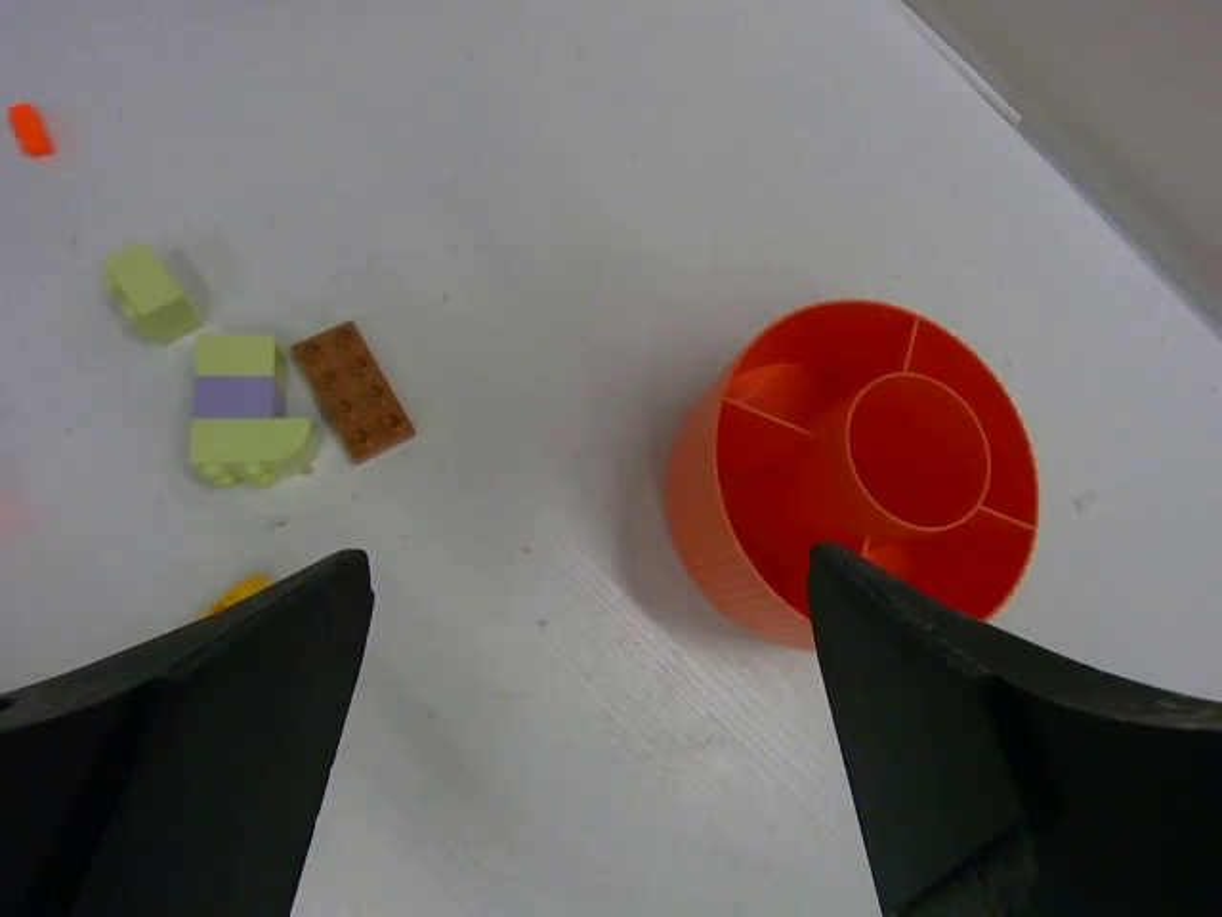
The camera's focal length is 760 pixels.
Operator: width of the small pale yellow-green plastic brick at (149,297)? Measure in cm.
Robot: 2.4cm
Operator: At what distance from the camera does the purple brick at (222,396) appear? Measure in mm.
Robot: 317mm
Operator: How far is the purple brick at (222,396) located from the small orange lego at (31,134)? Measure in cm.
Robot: 17.2cm
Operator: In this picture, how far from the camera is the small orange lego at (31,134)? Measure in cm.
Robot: 35.3cm
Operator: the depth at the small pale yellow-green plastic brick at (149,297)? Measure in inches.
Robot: 12.6in
